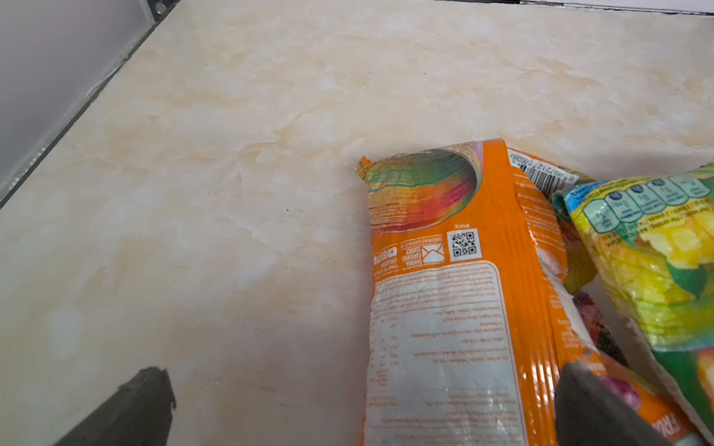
Prompt: Give me the difference in range between point (327, 90) and point (323, 181), the first being farther. Give it in cm. Round it.
Response: 5 centimetres

Prompt: Give me the difference in range between point (351, 260) and point (562, 378), the first being farther. Give it in cm. Round it.
Response: 12 centimetres

Prompt: Give me the difference in range between point (304, 134) and point (519, 269), the first being farther. Give it in cm. Round it.
Response: 11 centimetres

Prompt: What's the depth of point (265, 422) in this frame in cm? Round it.
Response: 17 centimetres

